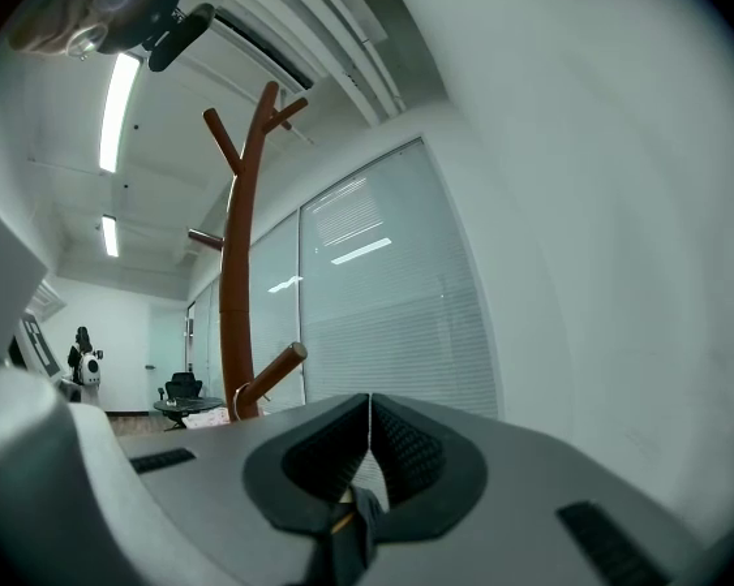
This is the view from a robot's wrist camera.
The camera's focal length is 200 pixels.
**Question:** Depth reading at point [364, 130], in m? Reply in plain English.
**Answer:** 1.31 m or so.

**Question:** Can you tell if point [197, 310] is more than 2 m away from the camera? Return a boolean.
**Answer:** true

**Question:** Estimate how far from the lens point [265, 352] is. Measure in m. Reply in plain English.
**Answer:** Roughly 1.40 m.

